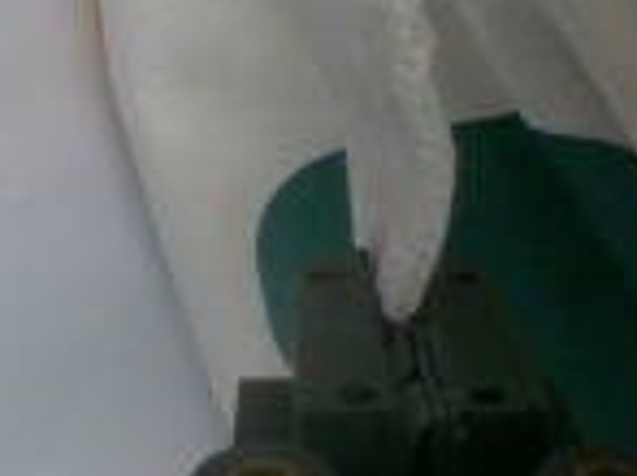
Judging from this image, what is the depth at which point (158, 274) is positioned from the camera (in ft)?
0.592

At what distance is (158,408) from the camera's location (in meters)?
0.169

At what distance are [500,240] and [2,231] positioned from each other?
9.2 centimetres

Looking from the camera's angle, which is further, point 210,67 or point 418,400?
point 210,67

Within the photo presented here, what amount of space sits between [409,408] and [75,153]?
4.72 inches

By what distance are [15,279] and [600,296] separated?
4.03 inches

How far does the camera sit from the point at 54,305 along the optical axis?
172 mm

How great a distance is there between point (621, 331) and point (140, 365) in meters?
0.084

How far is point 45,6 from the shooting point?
200 millimetres

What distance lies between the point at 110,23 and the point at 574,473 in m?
0.131

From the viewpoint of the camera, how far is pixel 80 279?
0.175 m

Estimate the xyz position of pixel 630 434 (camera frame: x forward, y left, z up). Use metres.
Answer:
(0.140, -0.046, -0.029)

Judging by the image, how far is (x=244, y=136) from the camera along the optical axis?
0.166m

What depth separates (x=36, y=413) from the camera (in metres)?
0.162

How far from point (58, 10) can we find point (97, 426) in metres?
0.091

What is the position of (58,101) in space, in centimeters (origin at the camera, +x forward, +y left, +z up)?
(19.1, 5.3, 2.8)

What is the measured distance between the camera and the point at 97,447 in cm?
16.2

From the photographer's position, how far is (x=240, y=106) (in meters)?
0.166

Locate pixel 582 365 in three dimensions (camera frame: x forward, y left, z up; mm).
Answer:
(142, -40, -19)
